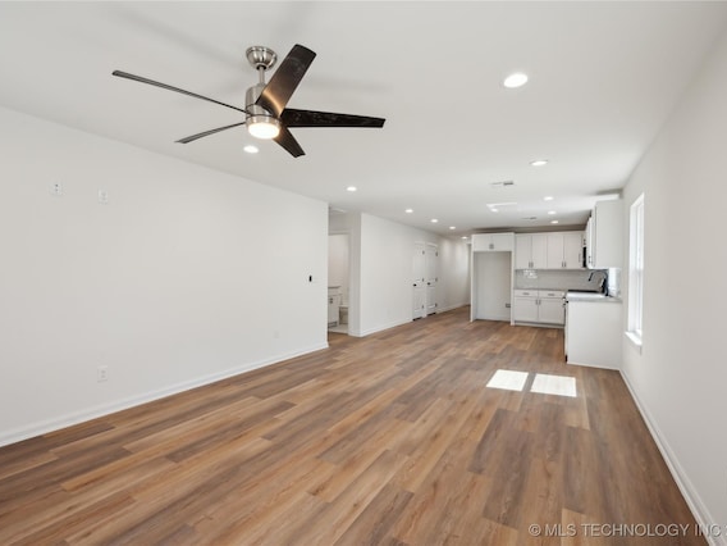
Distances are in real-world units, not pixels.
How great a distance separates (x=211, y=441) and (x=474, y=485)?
1976 mm

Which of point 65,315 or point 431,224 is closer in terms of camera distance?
point 65,315

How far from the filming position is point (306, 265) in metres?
5.66

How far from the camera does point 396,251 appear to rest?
8341 mm

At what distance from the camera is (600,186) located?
4838mm

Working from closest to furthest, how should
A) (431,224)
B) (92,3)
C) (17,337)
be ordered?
1. (92,3)
2. (17,337)
3. (431,224)

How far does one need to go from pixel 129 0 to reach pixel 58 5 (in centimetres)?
35

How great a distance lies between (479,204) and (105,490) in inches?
235

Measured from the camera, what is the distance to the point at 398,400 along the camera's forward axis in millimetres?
3671

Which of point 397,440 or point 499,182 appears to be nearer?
point 397,440

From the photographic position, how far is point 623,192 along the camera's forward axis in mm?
4816

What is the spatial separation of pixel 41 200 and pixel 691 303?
4629 millimetres

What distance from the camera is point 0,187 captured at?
100 inches

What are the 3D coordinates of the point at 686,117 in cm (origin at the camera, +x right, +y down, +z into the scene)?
(202, -98, 226)

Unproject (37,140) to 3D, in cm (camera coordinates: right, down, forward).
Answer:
(-263, -107, 273)

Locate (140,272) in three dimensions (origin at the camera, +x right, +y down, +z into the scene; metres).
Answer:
(-2.24, -0.01, 3.42)

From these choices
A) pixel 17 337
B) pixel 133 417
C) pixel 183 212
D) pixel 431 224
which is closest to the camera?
pixel 17 337

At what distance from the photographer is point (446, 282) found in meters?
11.6

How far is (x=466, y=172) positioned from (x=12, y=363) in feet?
15.2

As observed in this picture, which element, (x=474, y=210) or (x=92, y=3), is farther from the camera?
(x=474, y=210)

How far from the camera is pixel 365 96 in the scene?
2347mm

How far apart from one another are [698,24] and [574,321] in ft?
14.0

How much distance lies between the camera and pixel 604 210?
4.72 meters
